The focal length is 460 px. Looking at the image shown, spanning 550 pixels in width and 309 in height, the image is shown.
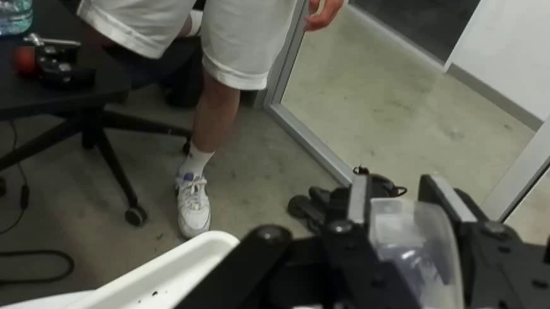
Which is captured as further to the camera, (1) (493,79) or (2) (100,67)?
(1) (493,79)

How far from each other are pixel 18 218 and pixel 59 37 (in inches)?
42.26

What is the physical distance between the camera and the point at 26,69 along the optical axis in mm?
457

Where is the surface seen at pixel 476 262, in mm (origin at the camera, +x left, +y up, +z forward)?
(-53, -29, 119)

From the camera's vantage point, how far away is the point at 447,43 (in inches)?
105.44

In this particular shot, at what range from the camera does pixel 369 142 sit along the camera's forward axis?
2128mm

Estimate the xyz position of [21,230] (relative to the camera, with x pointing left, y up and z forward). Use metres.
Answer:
(0.726, -0.219, 1.392)

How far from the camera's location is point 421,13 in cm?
273.9

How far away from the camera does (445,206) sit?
5.78 inches

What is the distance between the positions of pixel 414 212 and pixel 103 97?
395 mm

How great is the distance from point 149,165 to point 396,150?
3.633 feet

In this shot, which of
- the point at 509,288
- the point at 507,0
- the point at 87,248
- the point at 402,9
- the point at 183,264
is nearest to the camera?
the point at 509,288

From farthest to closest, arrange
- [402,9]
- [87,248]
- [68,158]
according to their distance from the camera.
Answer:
[402,9] → [68,158] → [87,248]

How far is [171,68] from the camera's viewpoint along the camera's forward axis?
46.78 inches

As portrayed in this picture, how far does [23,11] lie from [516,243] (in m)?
0.539

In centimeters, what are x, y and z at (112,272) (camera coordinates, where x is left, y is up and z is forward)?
(46.0, -33.9, 136.2)

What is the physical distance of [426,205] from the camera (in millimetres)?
160

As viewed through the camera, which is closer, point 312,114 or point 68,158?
point 68,158

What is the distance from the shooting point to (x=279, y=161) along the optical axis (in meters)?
1.932

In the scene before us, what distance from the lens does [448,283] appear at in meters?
0.136

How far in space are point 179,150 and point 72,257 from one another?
58.8 centimetres

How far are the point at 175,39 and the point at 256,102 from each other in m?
1.037
